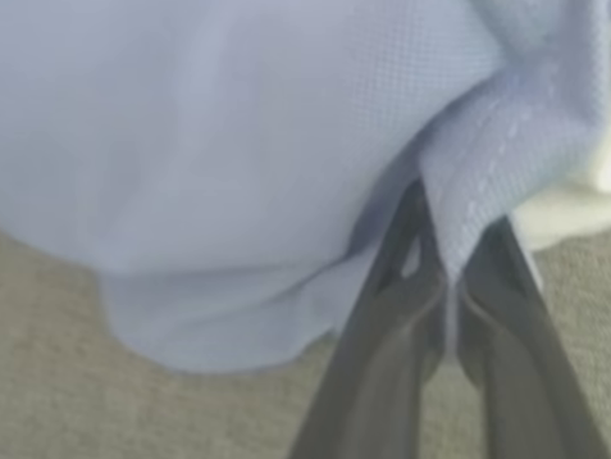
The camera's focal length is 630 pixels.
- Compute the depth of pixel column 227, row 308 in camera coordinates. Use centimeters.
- 13.8 centimeters.
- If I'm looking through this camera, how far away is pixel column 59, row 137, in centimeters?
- 11.4 centimeters.
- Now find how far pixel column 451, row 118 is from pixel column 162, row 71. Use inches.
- 1.9 inches.
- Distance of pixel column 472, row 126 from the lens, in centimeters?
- 9.4 centimeters.
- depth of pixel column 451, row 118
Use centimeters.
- 9.7 centimeters.
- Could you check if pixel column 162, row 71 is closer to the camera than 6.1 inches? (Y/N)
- Y.
